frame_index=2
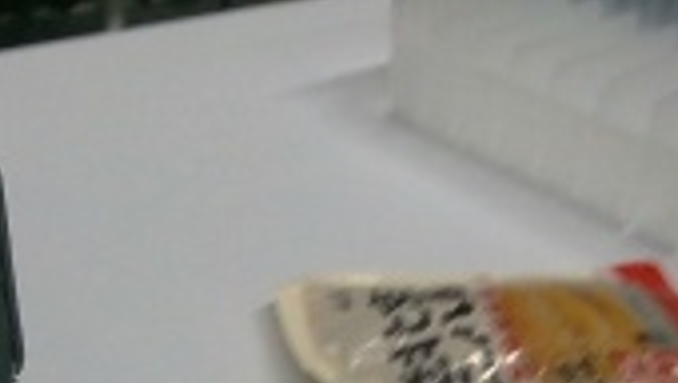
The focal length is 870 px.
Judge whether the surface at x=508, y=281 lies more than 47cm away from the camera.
no
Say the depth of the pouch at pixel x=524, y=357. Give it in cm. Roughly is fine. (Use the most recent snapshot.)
about 29cm
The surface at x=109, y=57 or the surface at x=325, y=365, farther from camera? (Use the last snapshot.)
the surface at x=109, y=57
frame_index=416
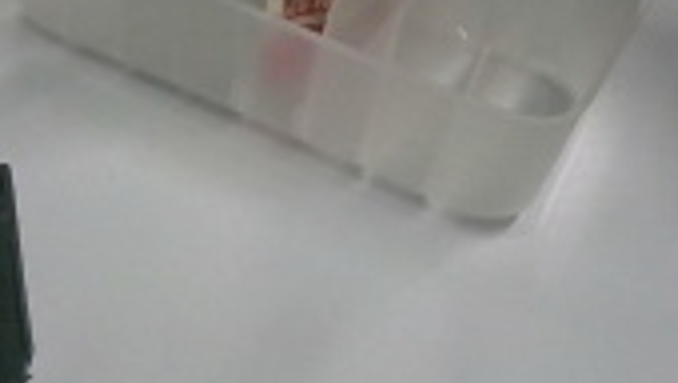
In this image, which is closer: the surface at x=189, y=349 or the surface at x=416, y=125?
the surface at x=189, y=349
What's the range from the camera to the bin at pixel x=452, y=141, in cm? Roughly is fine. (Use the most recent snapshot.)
about 28cm
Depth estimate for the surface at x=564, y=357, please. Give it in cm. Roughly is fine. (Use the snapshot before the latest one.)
about 29cm
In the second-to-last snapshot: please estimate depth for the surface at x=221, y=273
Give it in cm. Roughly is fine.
about 35cm
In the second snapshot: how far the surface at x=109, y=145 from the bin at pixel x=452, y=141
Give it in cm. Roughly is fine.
about 12cm
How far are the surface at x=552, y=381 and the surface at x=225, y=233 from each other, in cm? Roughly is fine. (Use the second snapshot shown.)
about 11cm
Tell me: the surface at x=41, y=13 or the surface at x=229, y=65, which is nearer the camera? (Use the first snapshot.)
the surface at x=229, y=65
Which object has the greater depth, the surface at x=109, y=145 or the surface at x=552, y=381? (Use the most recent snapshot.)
the surface at x=109, y=145
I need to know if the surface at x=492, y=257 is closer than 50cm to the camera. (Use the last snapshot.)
yes
